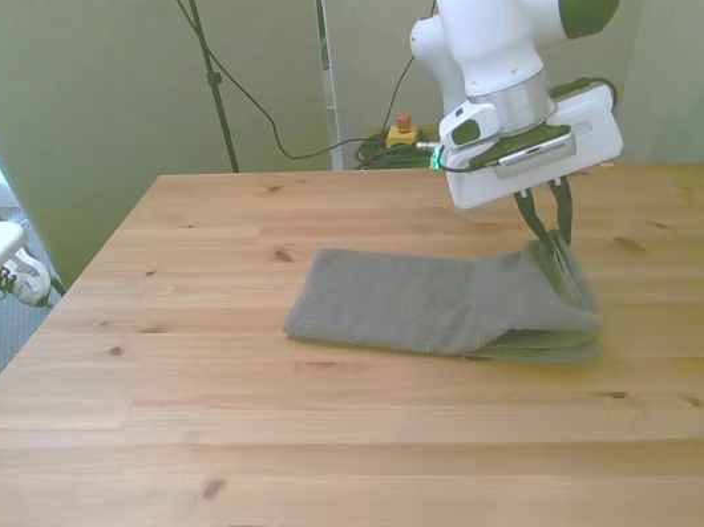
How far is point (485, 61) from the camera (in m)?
0.53
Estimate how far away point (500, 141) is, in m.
0.58
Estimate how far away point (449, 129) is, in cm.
58.2
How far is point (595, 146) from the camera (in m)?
0.58
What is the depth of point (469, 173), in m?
0.60
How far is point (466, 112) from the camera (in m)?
0.58
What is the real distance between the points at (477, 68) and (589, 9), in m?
0.13
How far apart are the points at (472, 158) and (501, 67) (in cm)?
10.8
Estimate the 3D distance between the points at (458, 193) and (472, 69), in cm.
14.2
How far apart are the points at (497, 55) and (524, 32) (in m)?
0.04
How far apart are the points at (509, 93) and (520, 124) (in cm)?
3.5
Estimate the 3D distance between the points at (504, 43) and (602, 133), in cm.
15.6
